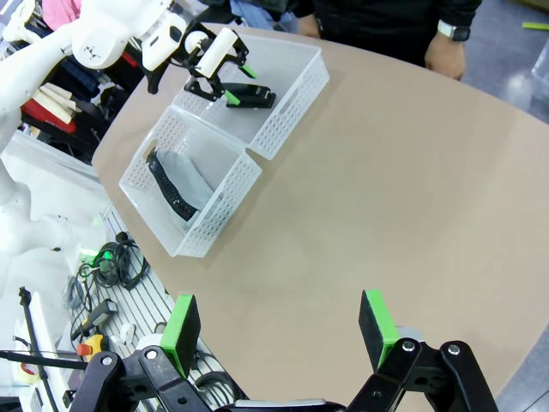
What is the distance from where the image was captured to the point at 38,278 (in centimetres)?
173.0

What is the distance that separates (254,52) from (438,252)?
1.799 feet

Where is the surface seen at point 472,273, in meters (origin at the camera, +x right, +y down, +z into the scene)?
(0.247, 0.077, 0.331)

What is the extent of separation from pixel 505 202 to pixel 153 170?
0.579 metres

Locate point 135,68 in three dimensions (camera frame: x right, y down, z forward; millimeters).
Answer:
(-922, -949, 1764)

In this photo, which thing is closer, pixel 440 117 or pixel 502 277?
pixel 502 277

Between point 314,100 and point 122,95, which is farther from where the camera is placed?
point 122,95

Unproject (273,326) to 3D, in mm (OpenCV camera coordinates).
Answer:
(-2, 171, 445)

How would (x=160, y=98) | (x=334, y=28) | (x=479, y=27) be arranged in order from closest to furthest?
1. (x=334, y=28)
2. (x=160, y=98)
3. (x=479, y=27)

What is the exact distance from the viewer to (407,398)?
32.0 cm

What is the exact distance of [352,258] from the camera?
1.376 feet

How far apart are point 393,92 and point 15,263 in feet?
7.500

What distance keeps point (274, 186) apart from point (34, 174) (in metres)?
1.873

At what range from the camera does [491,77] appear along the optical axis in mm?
1220

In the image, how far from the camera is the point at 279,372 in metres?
0.416

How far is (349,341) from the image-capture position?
38.4cm

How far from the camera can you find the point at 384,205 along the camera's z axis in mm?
419

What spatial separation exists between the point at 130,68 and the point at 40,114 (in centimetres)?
69.7

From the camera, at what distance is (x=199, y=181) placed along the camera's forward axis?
61.7 cm

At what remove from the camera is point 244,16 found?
5.980ft

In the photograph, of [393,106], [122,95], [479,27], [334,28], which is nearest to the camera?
[393,106]

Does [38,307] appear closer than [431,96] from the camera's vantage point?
No

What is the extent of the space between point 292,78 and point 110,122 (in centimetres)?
308.6
